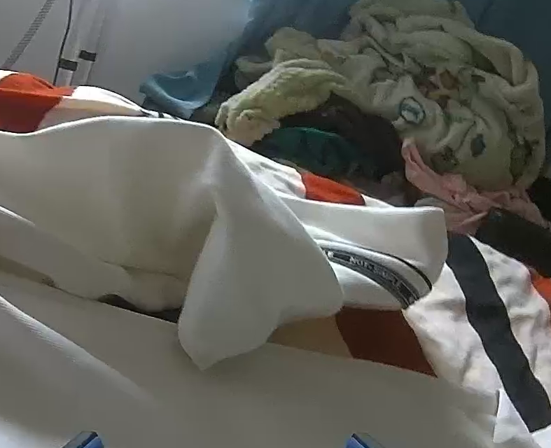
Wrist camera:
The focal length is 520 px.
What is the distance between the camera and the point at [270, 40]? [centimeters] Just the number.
156.9
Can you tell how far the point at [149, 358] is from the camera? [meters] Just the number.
0.299
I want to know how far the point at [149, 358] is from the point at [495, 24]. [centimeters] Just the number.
192.0
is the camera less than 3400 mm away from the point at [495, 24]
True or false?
true
